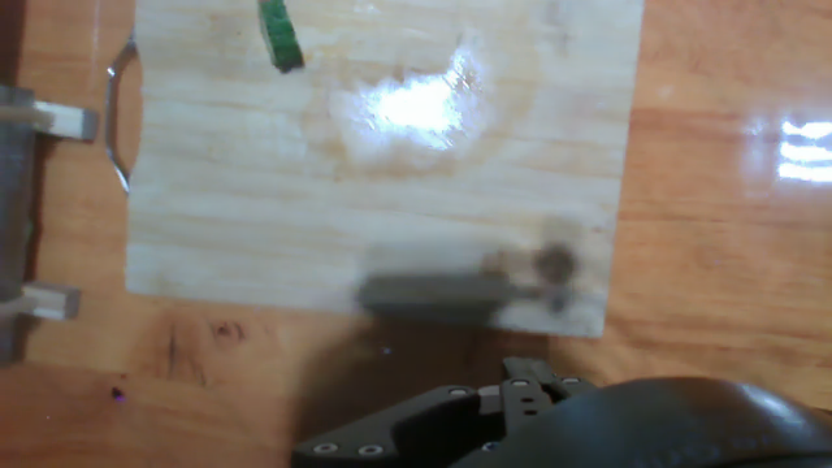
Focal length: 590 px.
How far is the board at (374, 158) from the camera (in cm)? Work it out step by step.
Actual span ≈ 32.7 cm
Opposite edges: (140, 149), (622, 168)
Span in the image = √((622 - 140)² + (168 - 149)²) = 482 px
Depth = focal length · actual span / span in the image = 590 · 32.7 / 482 = 40.0 cm
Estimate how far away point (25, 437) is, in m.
0.428
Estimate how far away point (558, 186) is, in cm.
40.8
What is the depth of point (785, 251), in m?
0.438
